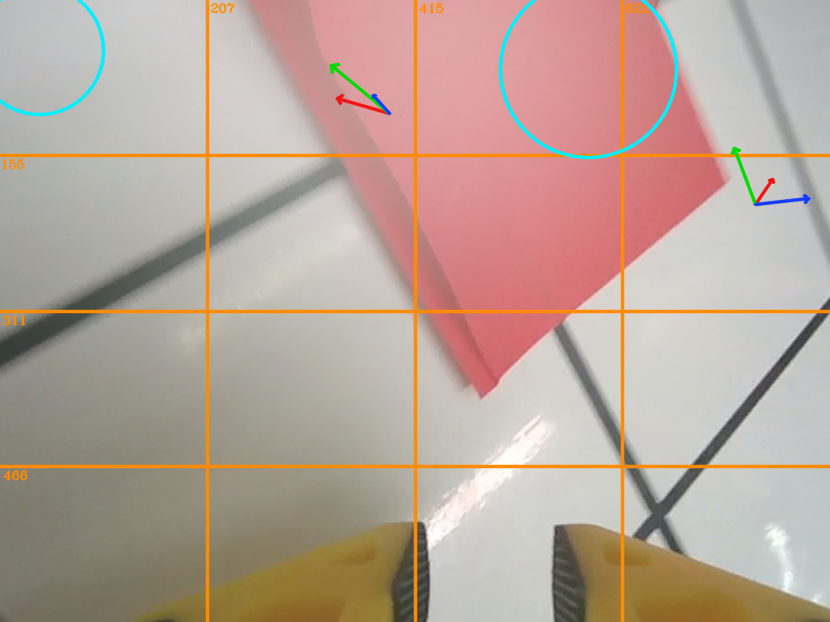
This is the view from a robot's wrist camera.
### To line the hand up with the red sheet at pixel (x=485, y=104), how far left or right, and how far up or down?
left by 0.1 cm and up by 5.4 cm

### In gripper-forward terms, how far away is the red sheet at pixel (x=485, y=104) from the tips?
6.1 cm

